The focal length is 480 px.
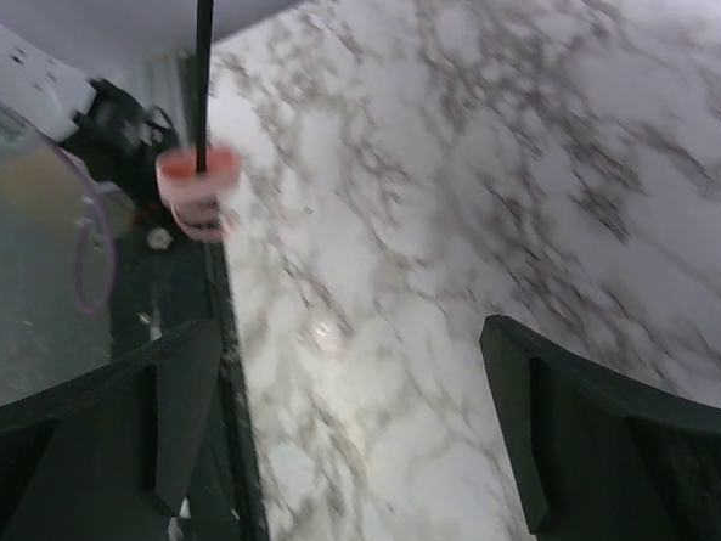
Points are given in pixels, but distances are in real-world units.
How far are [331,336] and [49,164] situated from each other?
1.856 feet

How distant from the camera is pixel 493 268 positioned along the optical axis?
0.446 m

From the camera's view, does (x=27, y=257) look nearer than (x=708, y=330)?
No

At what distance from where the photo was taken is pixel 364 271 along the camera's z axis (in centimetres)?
48.7

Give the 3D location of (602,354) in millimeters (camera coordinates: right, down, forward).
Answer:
(198, 69, 386)

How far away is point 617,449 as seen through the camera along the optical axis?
0.228 feet

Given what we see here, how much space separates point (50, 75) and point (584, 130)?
0.533 metres

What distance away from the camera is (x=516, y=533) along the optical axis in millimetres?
353

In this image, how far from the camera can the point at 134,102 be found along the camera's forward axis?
530 millimetres

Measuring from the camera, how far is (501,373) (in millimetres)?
131

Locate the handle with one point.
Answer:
(197,186)

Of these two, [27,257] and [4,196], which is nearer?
[27,257]

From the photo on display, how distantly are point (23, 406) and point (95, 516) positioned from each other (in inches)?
0.88

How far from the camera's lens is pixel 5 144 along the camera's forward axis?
783mm

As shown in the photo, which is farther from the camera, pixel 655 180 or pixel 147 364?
pixel 655 180

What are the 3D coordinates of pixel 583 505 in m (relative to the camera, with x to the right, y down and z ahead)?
(0.038, 0.041, 0.081)

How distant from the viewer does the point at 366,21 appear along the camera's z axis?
0.656 m

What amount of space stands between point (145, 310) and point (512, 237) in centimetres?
41.0
